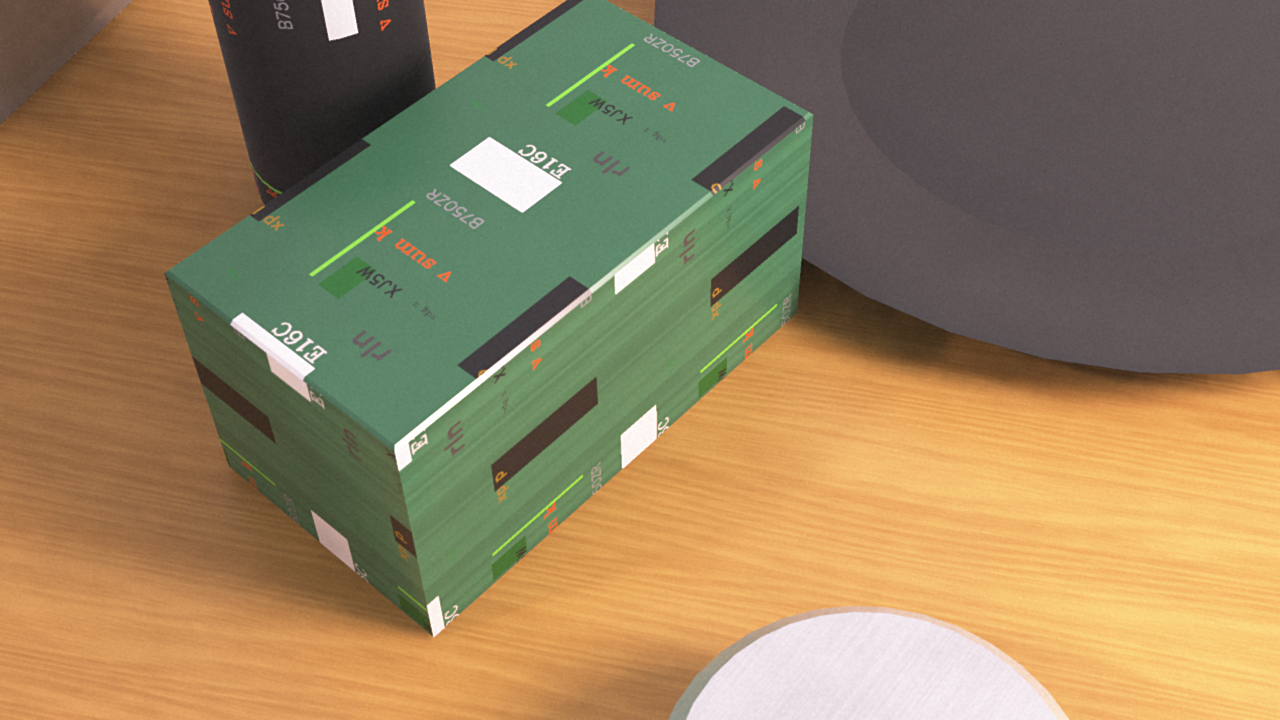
Input: how far apart the box @ (x=499, y=298) and the spot at pixel (x=227, y=342)
A. 3.7 cm
B. 5.9 cm
C. 9.5 cm
Output: B. 5.9 cm
Input: What is the depth value of the box @ (x=499, y=298)?
A. 61.2 cm
B. 19.7 cm
C. 34.7 cm
D. 11.2 cm
Output: C. 34.7 cm
Input: Depth of the spot at pixel (x=1195, y=65) from the viewer?
A. 49.4 cm
B. 100.1 cm
Output: A. 49.4 cm
Input: how far away is the spot at pixel (x=95, y=47) from the camera in this shot
A. 21.2 cm
B. 79.9 cm
C. 51.3 cm
D. 33.0 cm
Output: C. 51.3 cm
Input: What's the depth of the spot at pixel (x=503, y=325) in this frame?
A. 34.2 cm
B. 165.2 cm
C. 15.6 cm
D. 75.2 cm
Output: A. 34.2 cm
